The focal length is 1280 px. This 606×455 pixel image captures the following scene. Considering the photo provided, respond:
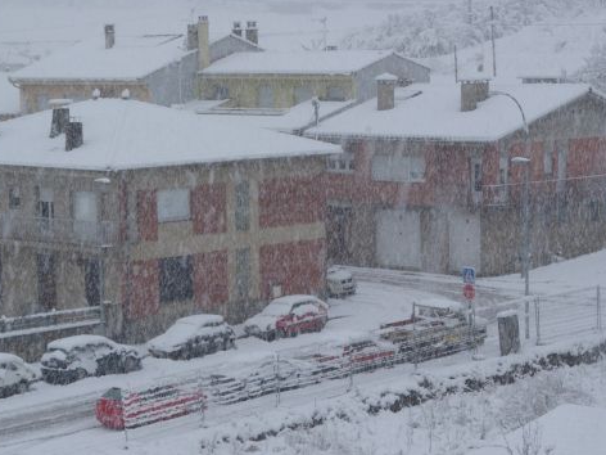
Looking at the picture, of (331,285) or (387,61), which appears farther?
(387,61)

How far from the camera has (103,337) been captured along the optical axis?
133 feet

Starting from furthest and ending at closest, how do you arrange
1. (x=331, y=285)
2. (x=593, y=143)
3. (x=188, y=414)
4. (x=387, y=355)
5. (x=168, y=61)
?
(x=168, y=61), (x=593, y=143), (x=331, y=285), (x=387, y=355), (x=188, y=414)

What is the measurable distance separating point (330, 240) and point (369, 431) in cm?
3250

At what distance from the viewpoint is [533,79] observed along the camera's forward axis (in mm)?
78949

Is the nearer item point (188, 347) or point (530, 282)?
point (188, 347)

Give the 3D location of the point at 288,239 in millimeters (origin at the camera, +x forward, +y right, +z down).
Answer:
(49283, -569, 469)

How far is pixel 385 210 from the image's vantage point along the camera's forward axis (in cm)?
5890

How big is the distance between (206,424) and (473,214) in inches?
1078

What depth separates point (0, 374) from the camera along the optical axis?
120 ft

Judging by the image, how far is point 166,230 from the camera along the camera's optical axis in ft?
148

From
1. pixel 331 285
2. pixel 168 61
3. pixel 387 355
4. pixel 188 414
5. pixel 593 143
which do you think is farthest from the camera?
pixel 168 61

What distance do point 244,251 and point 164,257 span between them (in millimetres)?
3764

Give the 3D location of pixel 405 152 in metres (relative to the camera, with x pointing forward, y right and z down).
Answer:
(57.71, 4.57, -3.37)

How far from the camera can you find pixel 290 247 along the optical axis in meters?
49.4

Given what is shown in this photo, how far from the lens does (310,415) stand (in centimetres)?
2949

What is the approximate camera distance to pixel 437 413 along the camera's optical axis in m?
30.0

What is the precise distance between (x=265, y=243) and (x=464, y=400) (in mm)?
17865

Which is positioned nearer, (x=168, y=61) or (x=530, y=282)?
(x=530, y=282)

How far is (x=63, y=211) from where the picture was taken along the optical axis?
46059 mm

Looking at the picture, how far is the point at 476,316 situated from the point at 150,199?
1232 centimetres

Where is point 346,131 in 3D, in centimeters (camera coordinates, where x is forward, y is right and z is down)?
(5956, 199, -444)

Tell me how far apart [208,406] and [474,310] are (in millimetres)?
12037
